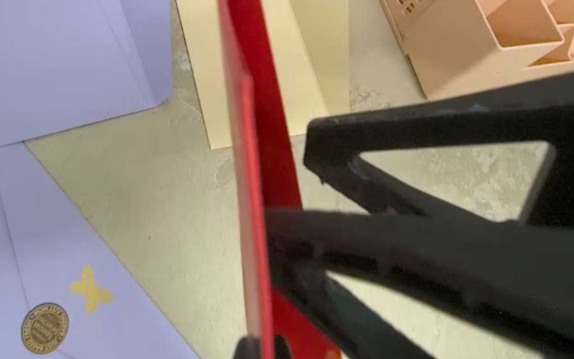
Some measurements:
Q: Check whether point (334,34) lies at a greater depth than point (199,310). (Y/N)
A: Y.
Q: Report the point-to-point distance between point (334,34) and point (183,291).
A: 229 millimeters.
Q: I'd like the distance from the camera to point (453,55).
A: 375 millimeters.
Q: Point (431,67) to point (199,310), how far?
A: 283 millimeters.
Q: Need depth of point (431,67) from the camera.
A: 400 millimeters.
